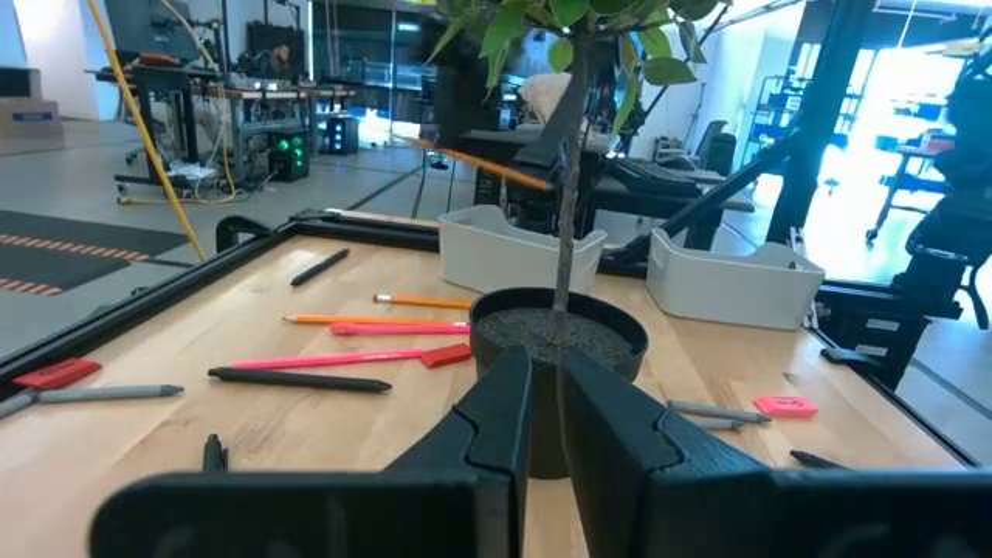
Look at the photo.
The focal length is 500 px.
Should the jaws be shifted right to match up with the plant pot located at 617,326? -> yes
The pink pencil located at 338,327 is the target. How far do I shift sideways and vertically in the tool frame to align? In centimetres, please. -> left: 17.5 centimetres / down: 16.0 centimetres
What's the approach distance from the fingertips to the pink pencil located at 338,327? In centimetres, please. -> 36.5 centimetres
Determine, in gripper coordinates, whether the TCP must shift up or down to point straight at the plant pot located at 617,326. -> down
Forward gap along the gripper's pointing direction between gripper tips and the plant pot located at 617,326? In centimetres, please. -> 23.7 centimetres
